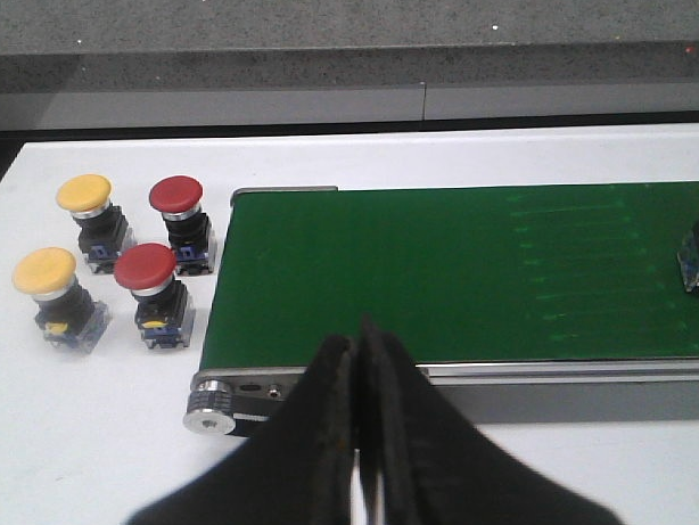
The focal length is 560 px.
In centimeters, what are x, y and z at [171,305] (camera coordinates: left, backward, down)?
(12.2, -38.6, 2.9)

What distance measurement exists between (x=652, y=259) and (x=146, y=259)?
1.073 ft

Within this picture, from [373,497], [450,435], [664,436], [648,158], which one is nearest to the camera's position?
[450,435]

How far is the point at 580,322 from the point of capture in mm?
330

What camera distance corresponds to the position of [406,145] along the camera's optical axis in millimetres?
563

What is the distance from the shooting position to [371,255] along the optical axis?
37.0 cm

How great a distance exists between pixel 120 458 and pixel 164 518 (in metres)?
0.337

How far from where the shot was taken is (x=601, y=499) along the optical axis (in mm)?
330

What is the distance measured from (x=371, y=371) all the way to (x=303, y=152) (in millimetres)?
473

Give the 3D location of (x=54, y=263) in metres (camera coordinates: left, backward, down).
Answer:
(0.191, -0.366, 0.001)

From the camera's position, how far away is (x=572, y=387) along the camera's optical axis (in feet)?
1.073

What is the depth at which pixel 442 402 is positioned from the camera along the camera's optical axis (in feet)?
0.279

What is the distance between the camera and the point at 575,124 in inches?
22.73

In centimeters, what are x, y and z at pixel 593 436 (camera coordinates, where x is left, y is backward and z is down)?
(-15.3, -35.5, 10.9)

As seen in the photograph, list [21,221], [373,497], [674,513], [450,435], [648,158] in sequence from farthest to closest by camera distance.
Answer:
1. [648,158]
2. [21,221]
3. [674,513]
4. [373,497]
5. [450,435]

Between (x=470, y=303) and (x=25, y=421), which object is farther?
(x=25, y=421)

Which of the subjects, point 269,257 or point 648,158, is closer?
point 269,257

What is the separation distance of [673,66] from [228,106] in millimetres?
431

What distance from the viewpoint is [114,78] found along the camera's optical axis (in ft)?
1.739

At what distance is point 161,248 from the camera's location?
37.3 centimetres

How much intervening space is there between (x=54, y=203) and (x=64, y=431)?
236mm

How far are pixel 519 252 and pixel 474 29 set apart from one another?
263 millimetres
